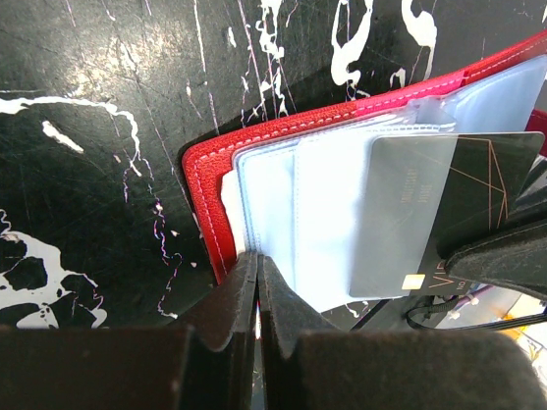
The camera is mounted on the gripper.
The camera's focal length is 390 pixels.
> I want to know how far the black marbled table @ [72, 95] is from the credit card @ [440, 209]. Answer in centimeters.
About 12.2 cm apart.
> What's the straight distance from point [263, 175] over to the card holder @ [211, 189], in centimeters?
About 1.7 cm, straight-line.
> Between the card holder @ [211, 189] and the credit card @ [440, 209], which is further from where the shot was taken?
The more distant is the credit card.
